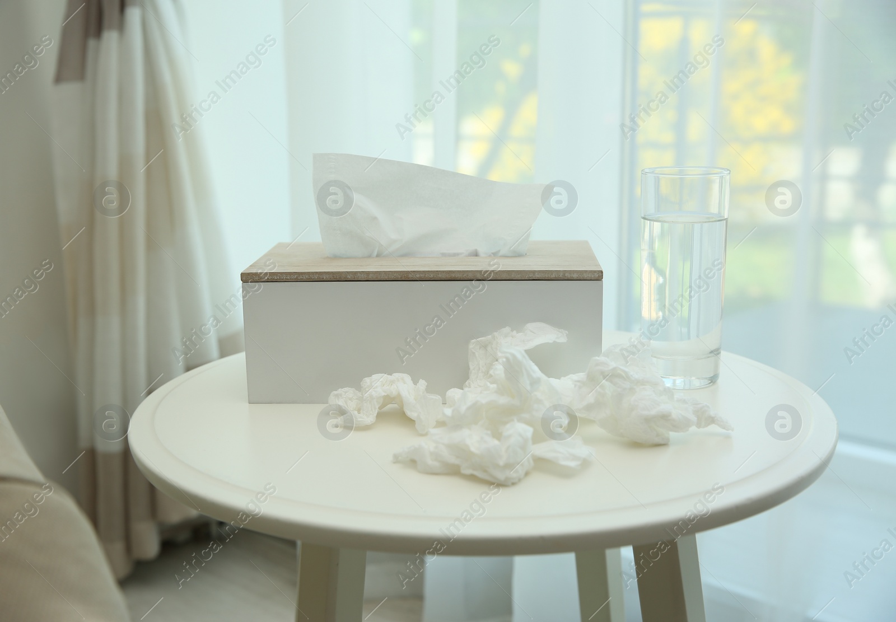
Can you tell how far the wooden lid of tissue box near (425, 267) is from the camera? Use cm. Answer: ~75.6cm
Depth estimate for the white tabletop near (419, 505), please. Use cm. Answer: ~61.6cm
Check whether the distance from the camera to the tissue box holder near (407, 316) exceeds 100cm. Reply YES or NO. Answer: NO
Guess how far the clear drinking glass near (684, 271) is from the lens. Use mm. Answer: ~758mm
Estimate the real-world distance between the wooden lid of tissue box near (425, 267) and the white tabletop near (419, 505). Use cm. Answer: ~20.1cm
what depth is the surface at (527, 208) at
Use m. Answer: ~0.811m
